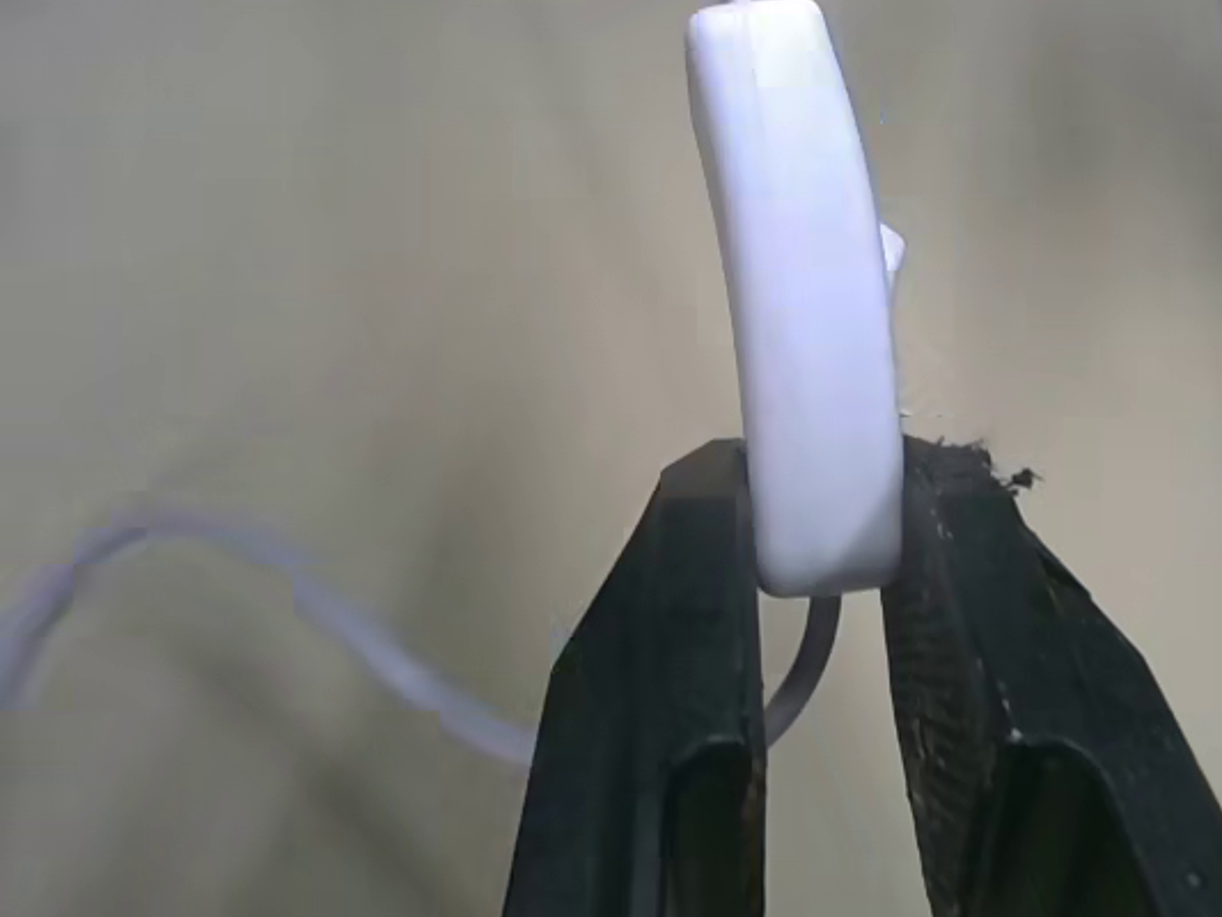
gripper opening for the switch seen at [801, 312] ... 1.4 cm.
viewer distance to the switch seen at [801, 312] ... 8.1 cm.
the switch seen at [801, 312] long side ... 5.5 cm.
